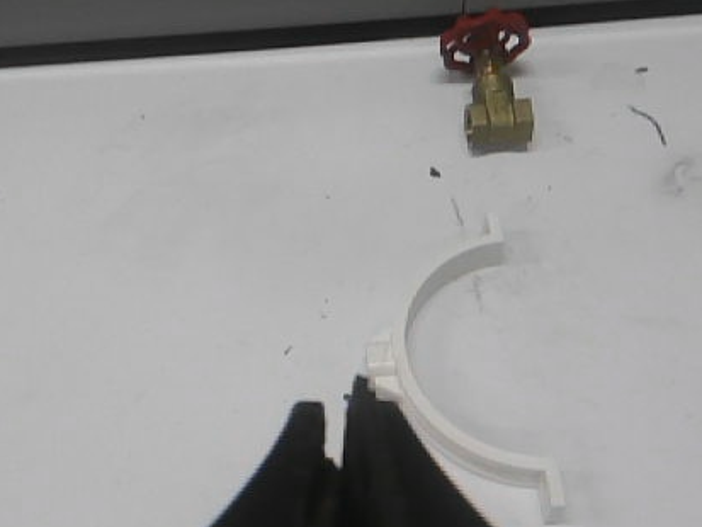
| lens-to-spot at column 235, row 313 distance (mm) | 403 |
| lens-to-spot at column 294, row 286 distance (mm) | 411 |
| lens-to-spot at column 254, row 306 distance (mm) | 405 |
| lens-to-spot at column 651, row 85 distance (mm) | 481 |
